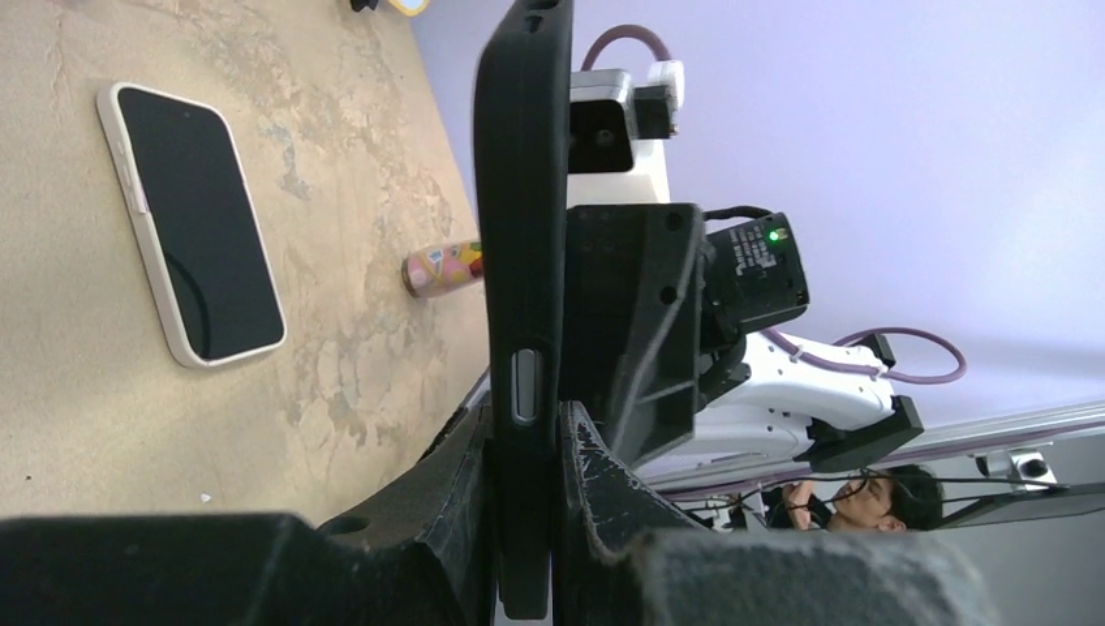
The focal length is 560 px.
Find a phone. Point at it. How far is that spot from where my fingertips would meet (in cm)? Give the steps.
Where the fingertips would meet: pixel (531, 413), depth ~ 14.8 cm
Phone: pixel (171, 140), depth ~ 29.8 cm
Ahead = object depth - fingertip depth = 29.8 - 14.8 = 15.0 cm
Right of the fingertips ~ -20.2 cm
Down from the fingertips ~ -12.1 cm
Straight-line distance = sqrt(ahead**2 + right**2 + down**2) = sqrt(15.0**2 + (-20.2)**2 + (-12.1)**2) = 27.9 cm
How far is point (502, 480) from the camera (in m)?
0.104
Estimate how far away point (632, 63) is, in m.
0.683
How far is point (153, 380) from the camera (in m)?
0.271
